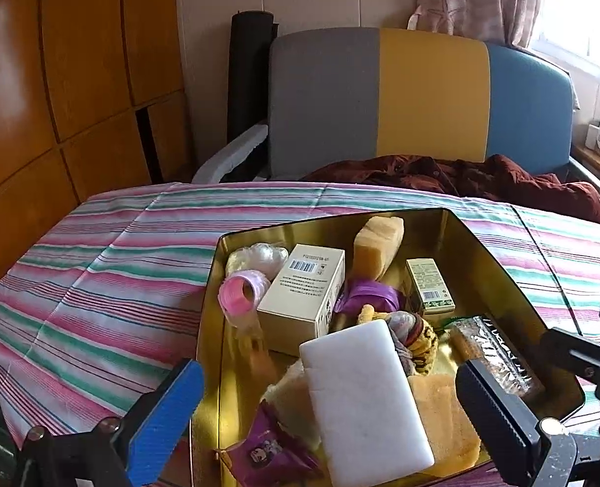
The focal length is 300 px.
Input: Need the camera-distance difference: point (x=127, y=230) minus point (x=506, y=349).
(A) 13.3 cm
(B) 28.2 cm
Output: B
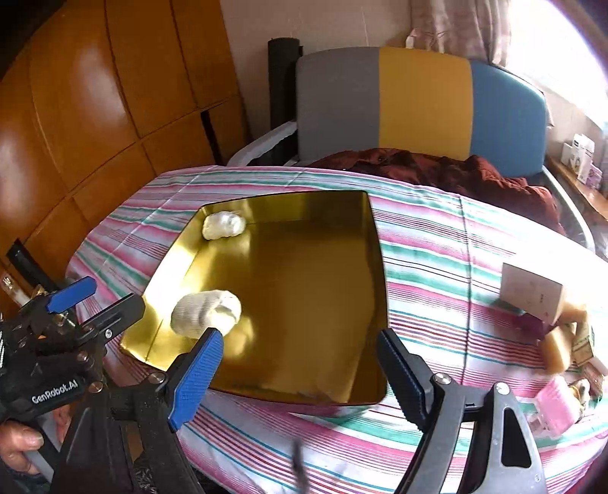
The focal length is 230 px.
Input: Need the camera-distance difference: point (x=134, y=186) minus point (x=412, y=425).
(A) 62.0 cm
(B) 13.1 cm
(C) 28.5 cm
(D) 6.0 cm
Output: A
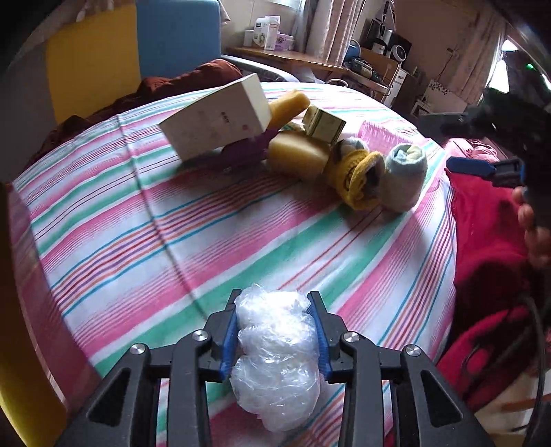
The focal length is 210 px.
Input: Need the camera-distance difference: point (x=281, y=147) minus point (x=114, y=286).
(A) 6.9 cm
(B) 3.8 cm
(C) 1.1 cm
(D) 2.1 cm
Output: A
